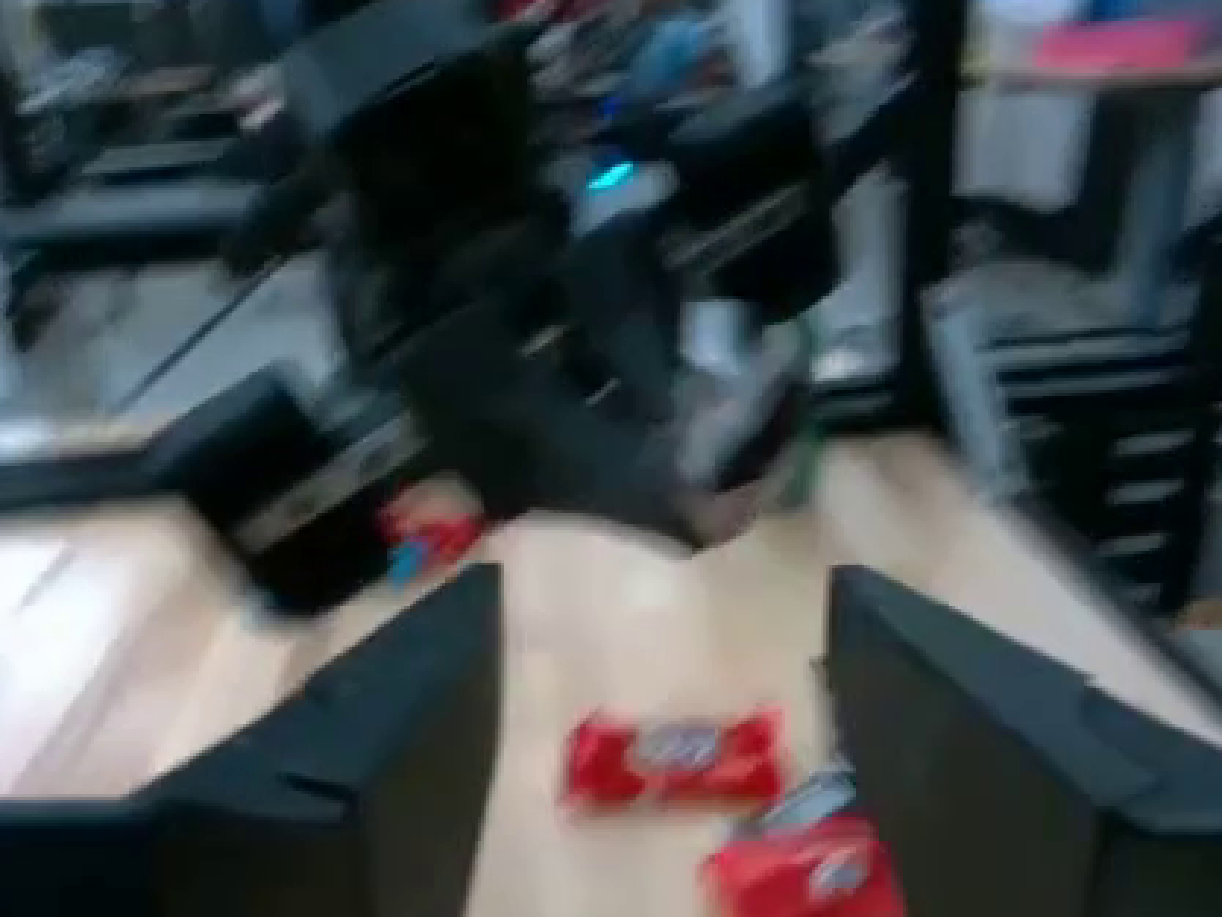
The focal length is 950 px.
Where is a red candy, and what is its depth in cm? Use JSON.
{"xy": [681, 757], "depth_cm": 37.4}
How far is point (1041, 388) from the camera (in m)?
0.696
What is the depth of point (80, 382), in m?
3.703
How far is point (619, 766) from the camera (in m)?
0.375
